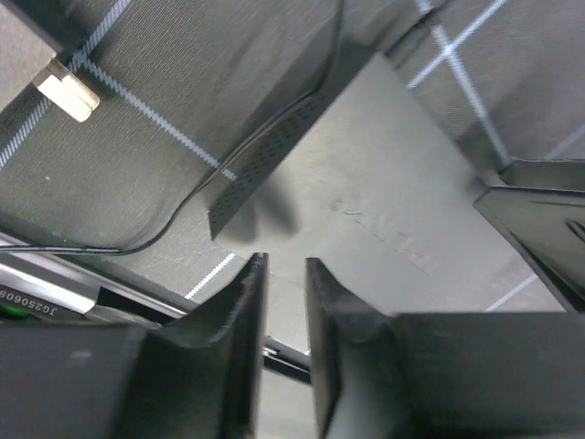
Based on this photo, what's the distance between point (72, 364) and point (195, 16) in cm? 13.0cm
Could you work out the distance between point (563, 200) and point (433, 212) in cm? 5.2cm
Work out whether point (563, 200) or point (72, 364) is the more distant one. Point (563, 200)
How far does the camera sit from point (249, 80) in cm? 14.4cm
